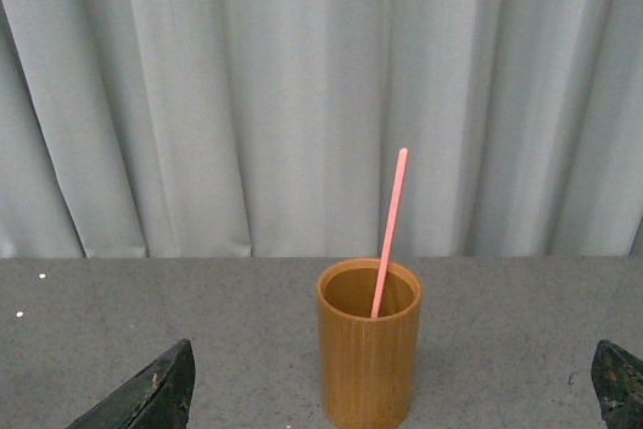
- the pink chopstick L/R of the fingertips: right
- the pink chopstick forward distance from tips along the gripper's axis: 30.6 cm
